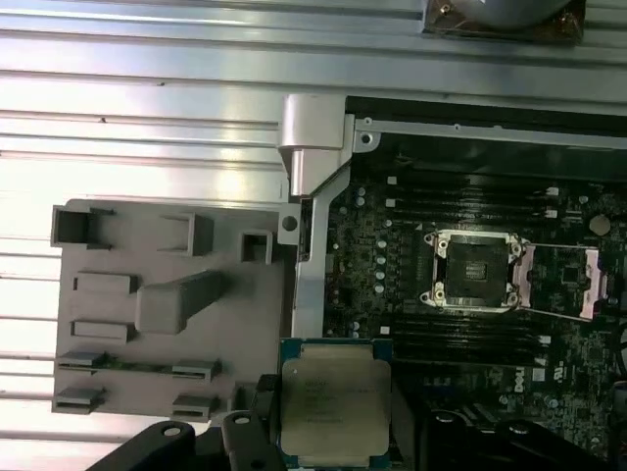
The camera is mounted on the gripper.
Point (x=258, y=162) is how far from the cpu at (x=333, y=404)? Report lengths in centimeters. 28.0 centimeters
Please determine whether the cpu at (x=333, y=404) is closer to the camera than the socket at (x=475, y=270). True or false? true
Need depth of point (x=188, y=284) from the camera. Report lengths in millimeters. 273 millimeters
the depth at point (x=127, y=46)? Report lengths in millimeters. 383 millimeters
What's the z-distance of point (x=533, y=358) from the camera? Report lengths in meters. 0.365 meters
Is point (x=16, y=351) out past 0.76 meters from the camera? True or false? false
